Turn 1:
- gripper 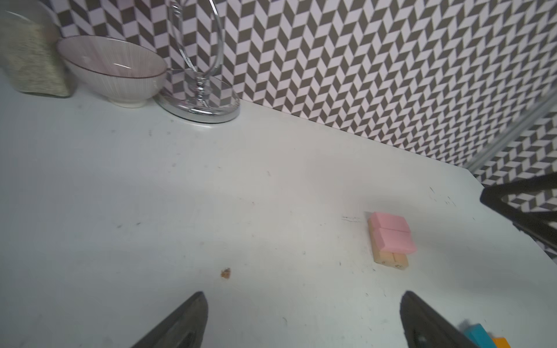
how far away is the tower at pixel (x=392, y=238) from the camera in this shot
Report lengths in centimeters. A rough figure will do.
29
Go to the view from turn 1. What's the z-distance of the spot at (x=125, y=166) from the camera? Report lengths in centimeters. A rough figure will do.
24
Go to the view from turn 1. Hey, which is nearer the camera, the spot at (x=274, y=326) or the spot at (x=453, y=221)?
spot at (x=274, y=326)
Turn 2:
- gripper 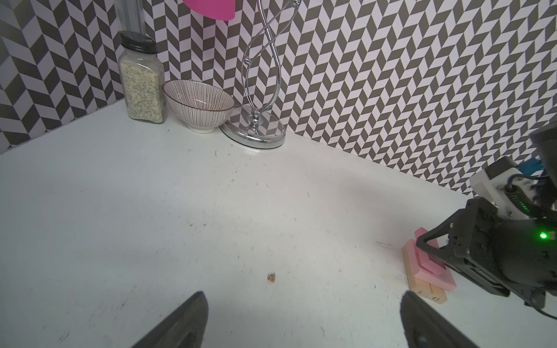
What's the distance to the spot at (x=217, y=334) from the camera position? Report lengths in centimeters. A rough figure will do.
17
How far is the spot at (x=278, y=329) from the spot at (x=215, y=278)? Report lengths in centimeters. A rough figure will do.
8
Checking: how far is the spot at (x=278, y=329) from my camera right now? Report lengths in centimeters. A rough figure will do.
19
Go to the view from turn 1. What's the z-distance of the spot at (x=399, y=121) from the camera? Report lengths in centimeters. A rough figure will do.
57
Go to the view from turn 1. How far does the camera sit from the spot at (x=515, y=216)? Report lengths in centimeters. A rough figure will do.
17
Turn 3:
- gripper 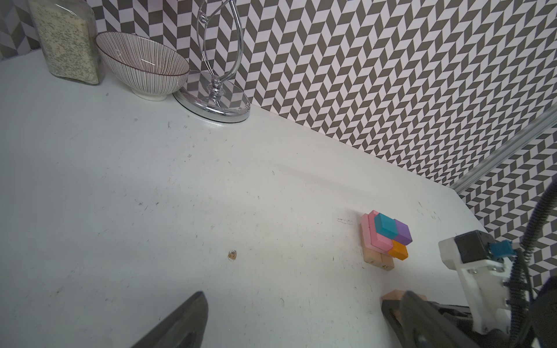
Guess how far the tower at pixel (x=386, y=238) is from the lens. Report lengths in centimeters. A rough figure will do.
31
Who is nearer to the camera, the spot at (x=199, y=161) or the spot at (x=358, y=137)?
spot at (x=199, y=161)
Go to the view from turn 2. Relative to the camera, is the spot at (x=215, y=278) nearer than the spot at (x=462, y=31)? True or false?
true
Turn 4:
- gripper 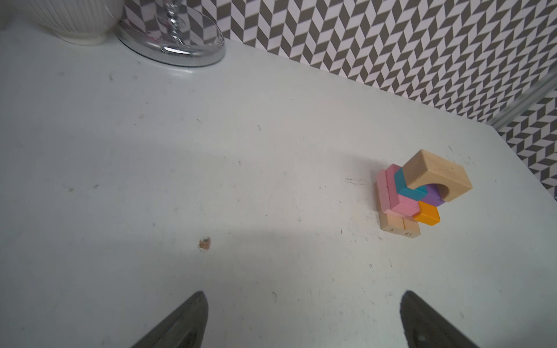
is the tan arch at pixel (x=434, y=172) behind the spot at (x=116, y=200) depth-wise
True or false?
true
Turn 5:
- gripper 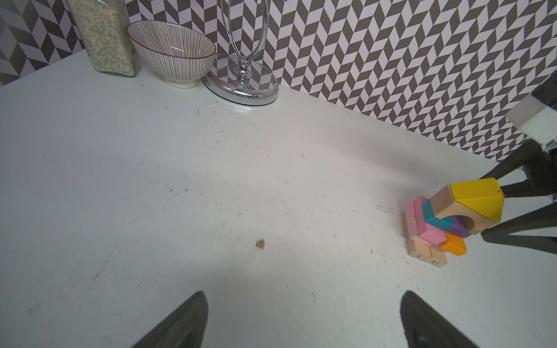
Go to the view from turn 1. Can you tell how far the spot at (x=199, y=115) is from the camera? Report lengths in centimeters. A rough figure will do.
34
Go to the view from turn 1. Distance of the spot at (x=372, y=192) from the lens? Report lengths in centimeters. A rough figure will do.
40
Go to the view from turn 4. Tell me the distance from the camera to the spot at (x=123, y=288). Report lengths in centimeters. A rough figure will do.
14
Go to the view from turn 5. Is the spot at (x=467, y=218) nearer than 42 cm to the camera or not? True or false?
true
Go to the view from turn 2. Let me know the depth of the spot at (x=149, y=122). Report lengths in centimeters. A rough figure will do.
35
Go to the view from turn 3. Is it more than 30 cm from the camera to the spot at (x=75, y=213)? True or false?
false
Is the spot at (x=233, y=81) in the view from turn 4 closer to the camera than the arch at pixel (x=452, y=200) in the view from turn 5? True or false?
false
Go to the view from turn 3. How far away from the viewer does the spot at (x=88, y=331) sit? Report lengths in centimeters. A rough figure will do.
14
